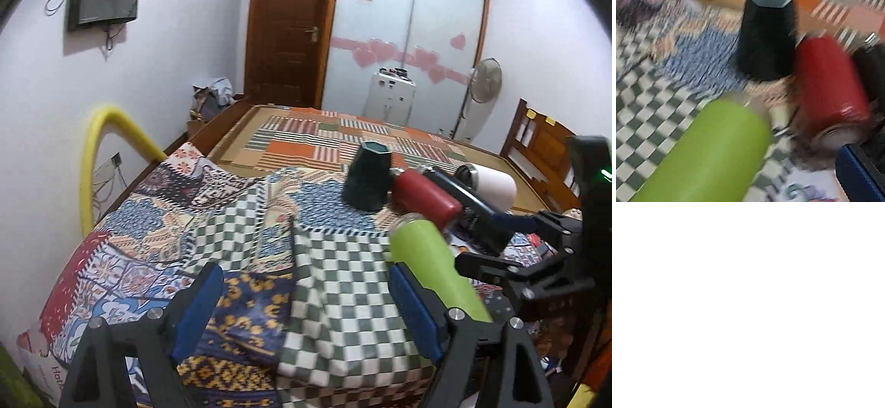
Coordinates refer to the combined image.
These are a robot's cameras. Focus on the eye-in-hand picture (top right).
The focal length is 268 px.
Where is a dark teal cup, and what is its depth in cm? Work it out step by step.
Position in the image: (767, 36)
Edge pixels: (740, 29), (796, 37)
Size in the image = √((796 − 740)² + (37 − 29)²) = 57 px
Actual size ≈ 6.0 cm
Depth = focal length × actual size / size in the image = 268 × 6.0 / 57 = 28.2 cm
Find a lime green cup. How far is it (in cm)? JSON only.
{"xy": [679, 200], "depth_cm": 12.4}
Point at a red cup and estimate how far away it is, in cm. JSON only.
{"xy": [829, 96], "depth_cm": 19.6}
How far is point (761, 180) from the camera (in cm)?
20.3
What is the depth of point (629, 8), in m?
0.60
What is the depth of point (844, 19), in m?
0.72
